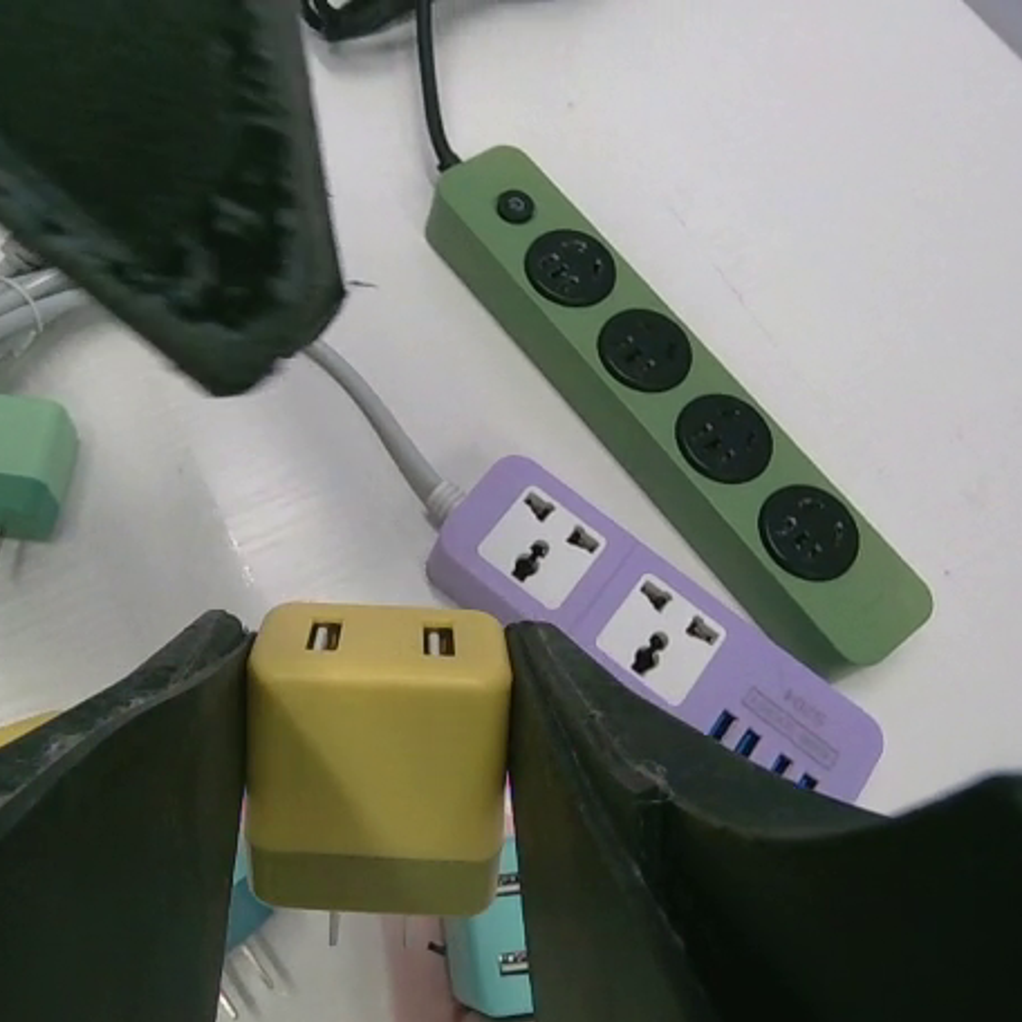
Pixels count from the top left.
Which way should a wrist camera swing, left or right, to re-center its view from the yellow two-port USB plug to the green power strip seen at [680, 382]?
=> right
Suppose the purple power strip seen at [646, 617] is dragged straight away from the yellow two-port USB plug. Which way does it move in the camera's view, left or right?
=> right
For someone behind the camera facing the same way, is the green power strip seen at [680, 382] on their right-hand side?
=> yes
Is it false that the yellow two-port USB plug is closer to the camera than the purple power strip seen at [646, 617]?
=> no
